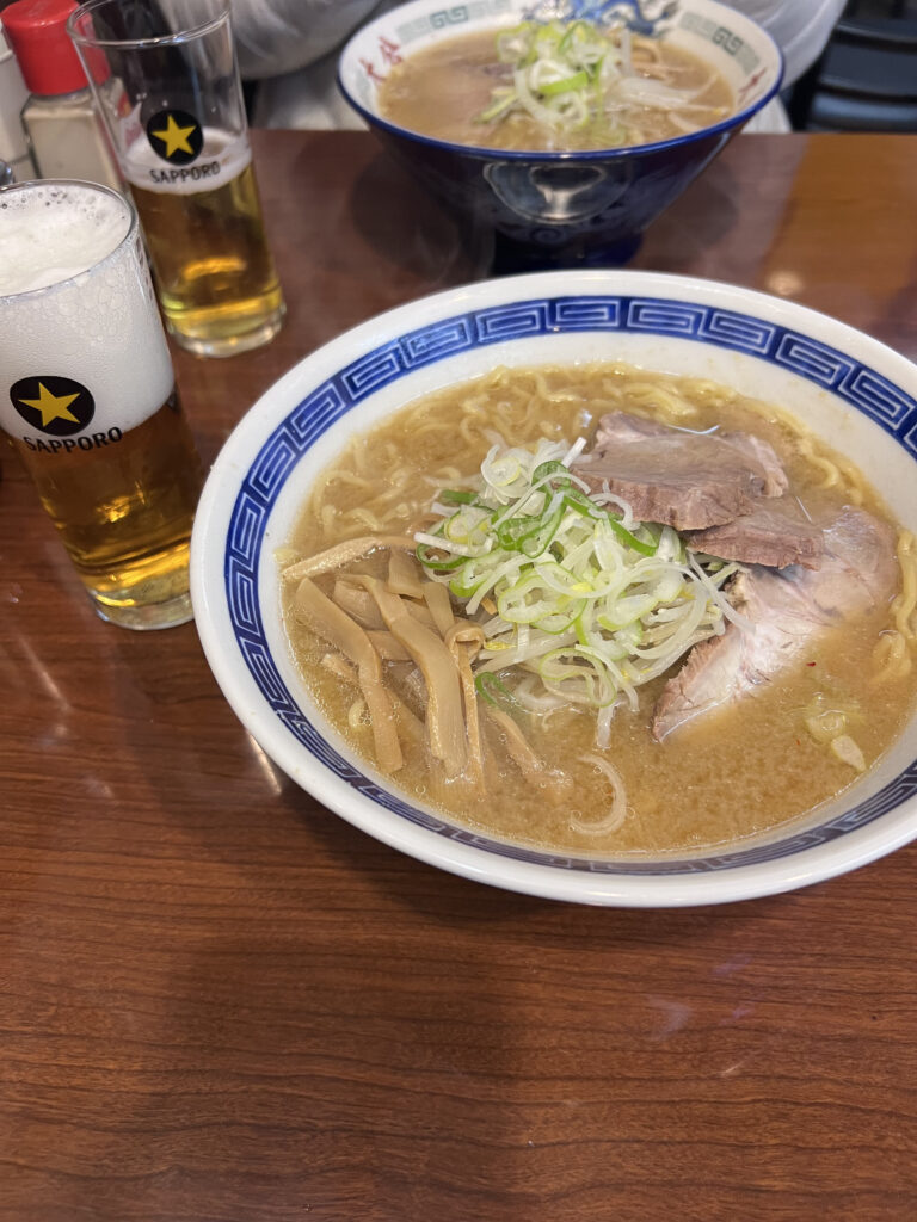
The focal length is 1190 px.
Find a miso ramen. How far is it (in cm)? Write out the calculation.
Location: (555, 90)
Edge pixels: (379, 90), (731, 92)
Size in pixels = sqrt((731 - 379)^2 + (92 - 90)^2) = 352 px
Actual size: about 16.0 cm
Distance = focal length * actual size / size in pixels = 1190 * 16.0 / 352 = 54.1 cm
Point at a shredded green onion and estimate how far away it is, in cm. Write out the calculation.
Location: (568, 581)
Edge pixels: (439, 504), (683, 653)
Size in pixels = sqrt((683 - 439)^2 + (653 - 504)^2) = 286 px
Actual size: about 8.7 cm
Distance = focal length * actual size / size in pixels = 1190 * 8.7 / 286 = 36.2 cm
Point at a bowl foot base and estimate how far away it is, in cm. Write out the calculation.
Location: (561, 254)
Edge pixels: (494, 258), (639, 248)
Size in pixels = sqrt((639 - 494)^2 + (258 - 248)^2) = 145 px
Actual size: about 6.2 cm
Distance = focal length * actual size / size in pixels = 1190 * 6.2 / 145 = 50.9 cm
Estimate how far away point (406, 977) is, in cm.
31.9
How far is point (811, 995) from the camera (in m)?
0.314
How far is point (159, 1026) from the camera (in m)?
0.313
